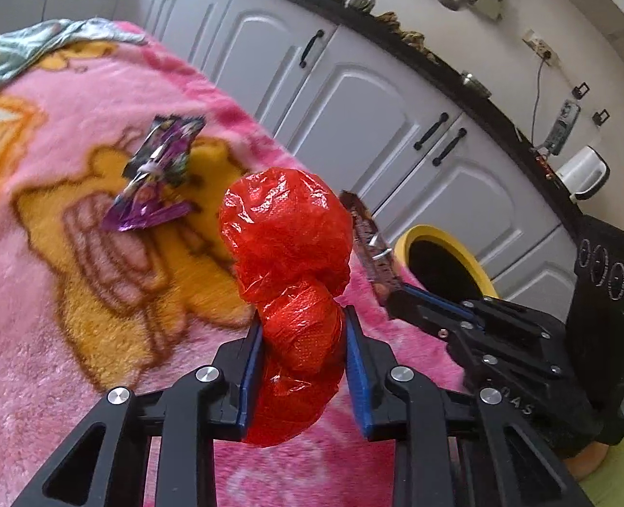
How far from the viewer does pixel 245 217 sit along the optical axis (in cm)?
10.6

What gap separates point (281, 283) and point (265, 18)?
3.061ft

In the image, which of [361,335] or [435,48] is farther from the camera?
[435,48]

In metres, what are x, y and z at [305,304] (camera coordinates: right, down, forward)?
(-0.002, 0.018, 0.103)

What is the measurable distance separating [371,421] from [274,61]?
93.6 cm

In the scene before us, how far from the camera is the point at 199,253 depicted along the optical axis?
0.192 m

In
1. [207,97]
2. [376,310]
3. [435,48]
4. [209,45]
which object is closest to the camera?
[376,310]

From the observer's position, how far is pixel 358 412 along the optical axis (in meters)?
0.077

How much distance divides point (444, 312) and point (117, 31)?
609mm

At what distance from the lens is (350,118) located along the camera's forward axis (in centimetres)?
75.1

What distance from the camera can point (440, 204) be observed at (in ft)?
2.452

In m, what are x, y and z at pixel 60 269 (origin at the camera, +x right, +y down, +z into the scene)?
(-0.150, 0.010, 0.130)

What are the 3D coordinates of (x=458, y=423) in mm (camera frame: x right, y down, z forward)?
(40, 46, 64)

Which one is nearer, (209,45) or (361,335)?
(361,335)

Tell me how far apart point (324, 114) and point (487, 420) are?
2.773 ft

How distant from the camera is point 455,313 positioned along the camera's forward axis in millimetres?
155

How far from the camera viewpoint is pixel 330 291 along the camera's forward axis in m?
0.122

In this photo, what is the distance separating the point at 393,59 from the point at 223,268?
699mm

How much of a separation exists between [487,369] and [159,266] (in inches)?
7.57

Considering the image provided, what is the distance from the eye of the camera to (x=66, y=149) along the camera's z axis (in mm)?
171

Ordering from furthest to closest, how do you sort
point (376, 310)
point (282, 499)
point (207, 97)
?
point (207, 97)
point (376, 310)
point (282, 499)

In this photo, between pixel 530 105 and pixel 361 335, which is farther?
pixel 530 105

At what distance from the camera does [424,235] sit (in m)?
0.492
